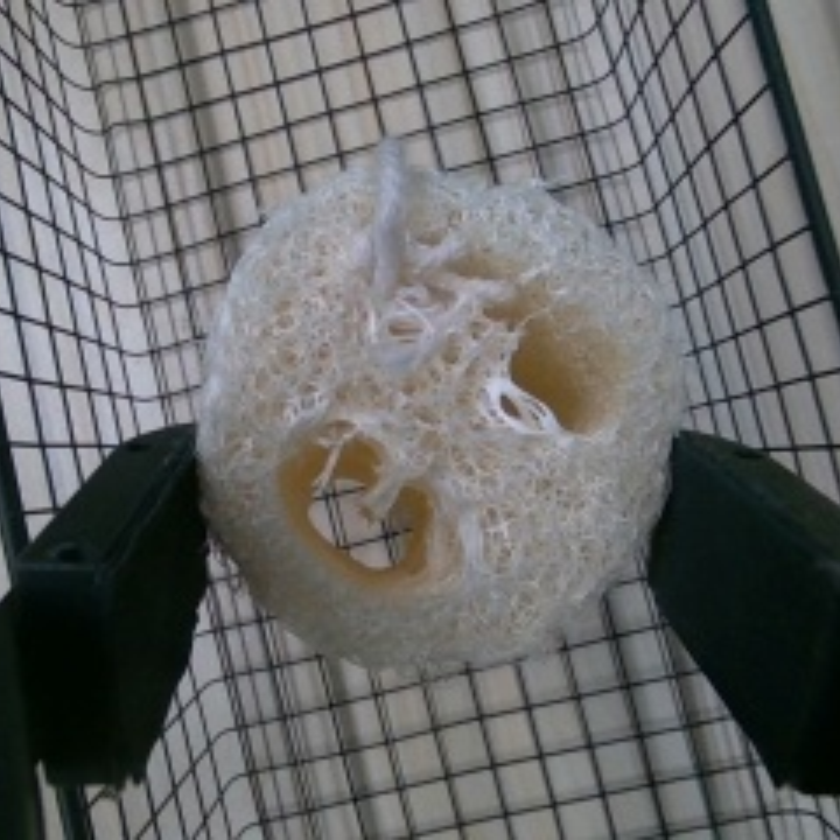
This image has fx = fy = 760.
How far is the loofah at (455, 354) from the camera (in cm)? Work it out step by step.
True size: about 5.9 cm
Opposite edges: (360, 664), (508, 185)
Size in pixels = sqrt((508 - 360)^2 + (664 - 185)^2) = 501 px
Distance = focal length * true size / size in pixels = 760 * 5.9 / 501 = 9.0 cm
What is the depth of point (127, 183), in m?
0.216
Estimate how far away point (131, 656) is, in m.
0.073
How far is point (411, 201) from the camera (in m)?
0.085
